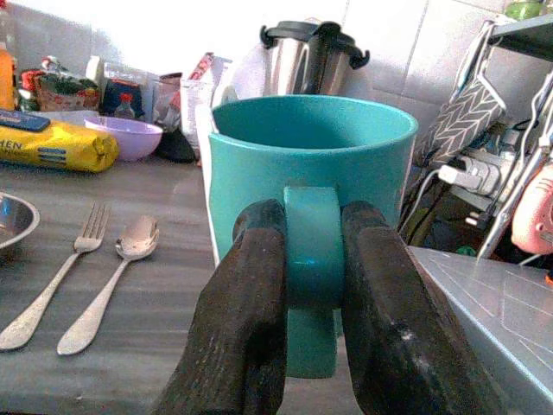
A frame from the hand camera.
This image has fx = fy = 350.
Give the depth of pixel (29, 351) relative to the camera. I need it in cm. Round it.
22 cm
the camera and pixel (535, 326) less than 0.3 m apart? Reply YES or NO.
NO
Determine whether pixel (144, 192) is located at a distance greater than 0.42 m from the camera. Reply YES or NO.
YES
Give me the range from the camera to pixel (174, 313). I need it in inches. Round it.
11 in
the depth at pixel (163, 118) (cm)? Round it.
77 cm
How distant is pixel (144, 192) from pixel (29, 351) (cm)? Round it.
32 cm
